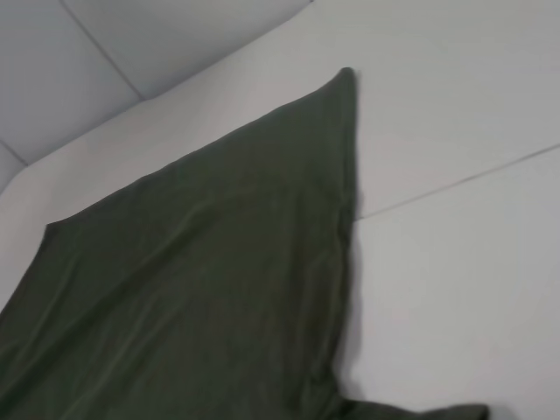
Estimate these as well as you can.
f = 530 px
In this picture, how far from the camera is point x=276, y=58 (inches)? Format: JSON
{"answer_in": 33.0}
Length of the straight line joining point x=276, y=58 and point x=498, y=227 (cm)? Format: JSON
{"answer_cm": 56.7}
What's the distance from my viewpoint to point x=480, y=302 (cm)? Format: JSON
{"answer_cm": 32.2}
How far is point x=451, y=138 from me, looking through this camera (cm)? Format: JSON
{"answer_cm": 45.1}
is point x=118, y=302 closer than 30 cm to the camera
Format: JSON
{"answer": false}
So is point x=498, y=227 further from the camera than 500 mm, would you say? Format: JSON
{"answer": false}
